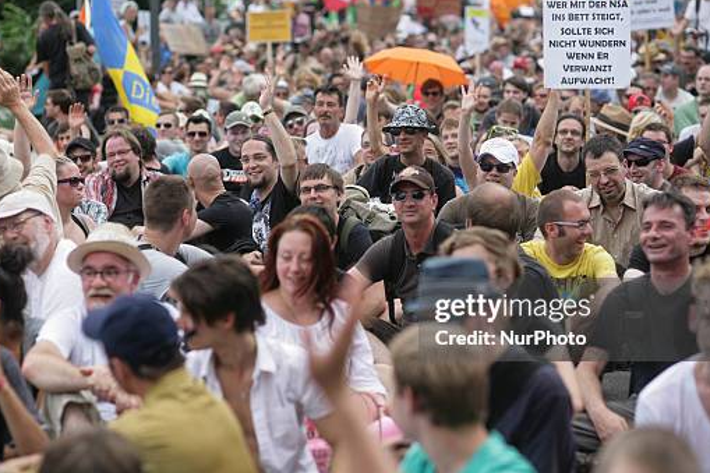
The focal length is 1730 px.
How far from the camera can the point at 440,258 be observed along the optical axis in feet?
18.8

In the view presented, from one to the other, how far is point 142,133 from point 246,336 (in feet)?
23.0

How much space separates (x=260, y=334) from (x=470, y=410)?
193cm

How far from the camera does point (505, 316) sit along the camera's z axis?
238 inches

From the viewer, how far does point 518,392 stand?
5.86m

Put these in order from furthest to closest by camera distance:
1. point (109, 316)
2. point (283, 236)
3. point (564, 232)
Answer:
point (564, 232) → point (283, 236) → point (109, 316)

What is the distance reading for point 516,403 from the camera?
230 inches

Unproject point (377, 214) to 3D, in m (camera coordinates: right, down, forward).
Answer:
(0.14, -0.14, 10.49)

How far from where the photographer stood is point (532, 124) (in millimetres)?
17538

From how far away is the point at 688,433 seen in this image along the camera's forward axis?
573 cm

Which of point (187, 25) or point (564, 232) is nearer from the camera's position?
point (564, 232)

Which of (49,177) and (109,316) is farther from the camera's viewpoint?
(49,177)

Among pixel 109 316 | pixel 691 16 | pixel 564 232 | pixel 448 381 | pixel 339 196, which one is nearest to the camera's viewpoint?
pixel 448 381

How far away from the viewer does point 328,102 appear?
1491 cm

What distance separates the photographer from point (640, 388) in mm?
7241

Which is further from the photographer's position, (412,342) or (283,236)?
(283,236)

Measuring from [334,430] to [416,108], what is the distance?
575 cm

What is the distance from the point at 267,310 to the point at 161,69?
2148 centimetres

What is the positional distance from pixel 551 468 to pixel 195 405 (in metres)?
1.29

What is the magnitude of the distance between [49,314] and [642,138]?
531cm

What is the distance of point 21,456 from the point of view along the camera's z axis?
595cm

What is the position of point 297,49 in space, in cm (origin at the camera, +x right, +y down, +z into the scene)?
(-112, -365, 3369)

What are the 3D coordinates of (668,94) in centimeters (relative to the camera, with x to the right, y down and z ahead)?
(365, -166, 2011)
